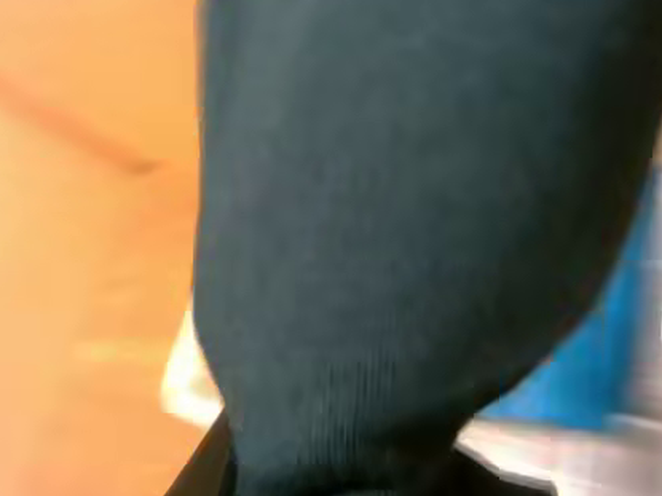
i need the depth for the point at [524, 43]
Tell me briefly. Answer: Around 65 millimetres.
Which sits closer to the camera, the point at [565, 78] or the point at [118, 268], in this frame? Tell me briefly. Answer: The point at [565, 78].
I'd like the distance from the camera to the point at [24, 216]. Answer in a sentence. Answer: I'd say 854 millimetres.
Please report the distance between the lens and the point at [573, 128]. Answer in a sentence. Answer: The depth is 65 millimetres.
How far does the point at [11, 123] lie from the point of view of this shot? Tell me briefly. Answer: 855 millimetres, roughly.
